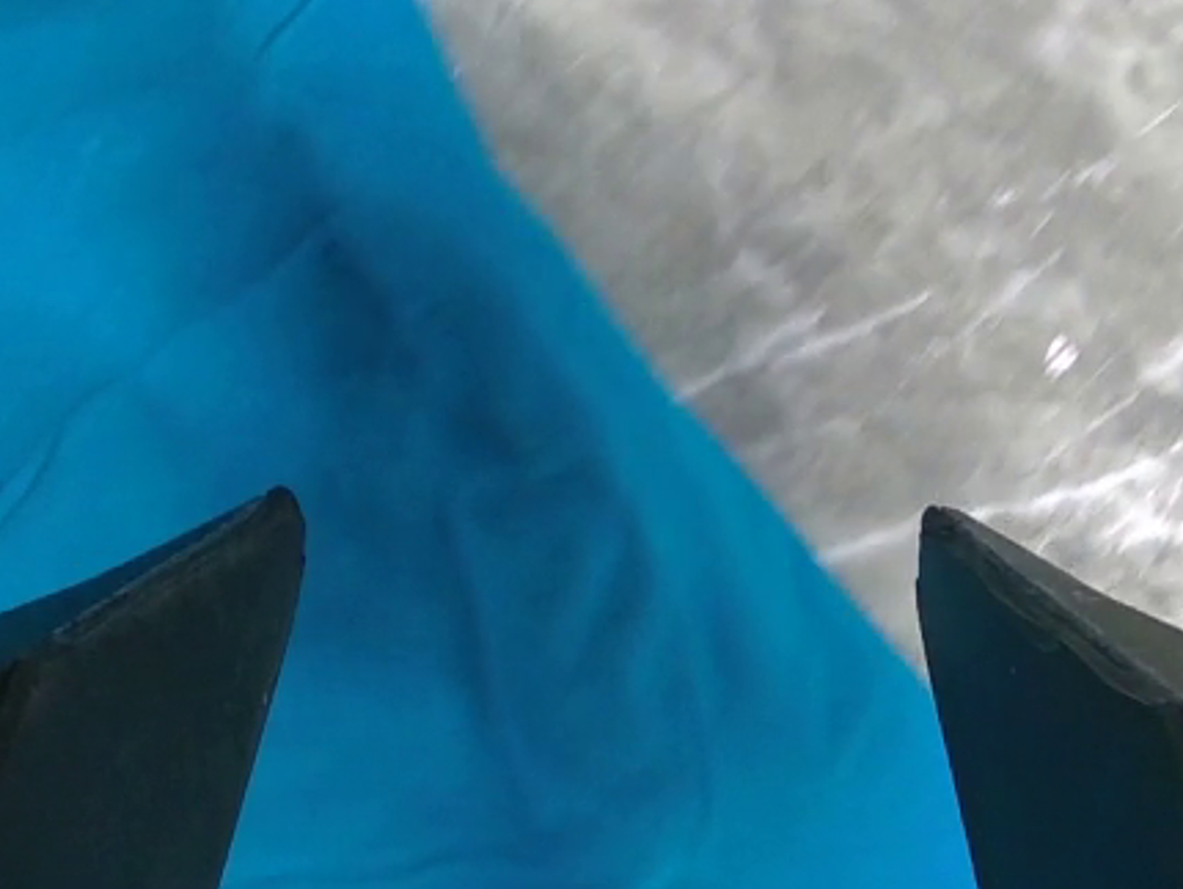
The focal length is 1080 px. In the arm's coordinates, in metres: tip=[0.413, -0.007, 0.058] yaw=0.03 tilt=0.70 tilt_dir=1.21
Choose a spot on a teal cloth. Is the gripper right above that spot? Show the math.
Teal cloth: pixel (152, 238)
Where the gripper would land: (540, 438)
Error right in the picture ≈ -0.060 m
Error up in the picture ≈ 0.036 m
Picture right, in the arm's axes = (cos(yaw), sin(yaw)) = (cos(0.03), sin(0.03)) = (1.000, 0.030)
Picture up, in the arm's axes = (-sin(yaw), cos(yaw)) = (-0.030, 1.000)
Move = error right × picture right + error up × picture up = -0.060 × (1.000, 0.030) + 0.036 × (-0.030, 1.000) = (-0.061, 0.034) m
Target = tip + move = (0.413, -0.007) + (-0.061, 0.034) = (0.352, 0.027) m
Length of the move = √((-0.061)² + 0.034²) = 0.070 m
Lined up (within 0.02 m)? 0.070 ≥ 0.02, so no
